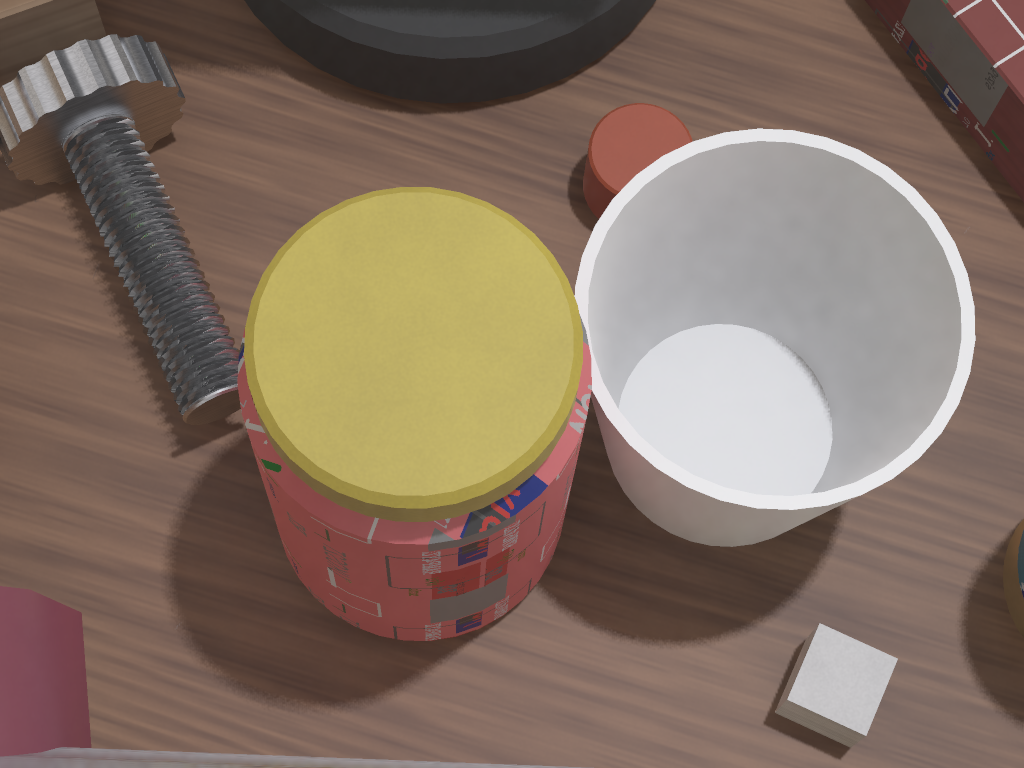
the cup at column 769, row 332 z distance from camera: 0.560 metres
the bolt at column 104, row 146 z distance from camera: 0.539 metres
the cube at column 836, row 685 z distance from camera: 0.518 metres
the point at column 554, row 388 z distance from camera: 0.422 metres
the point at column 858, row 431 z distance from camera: 0.531 metres
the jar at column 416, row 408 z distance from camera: 0.420 metres
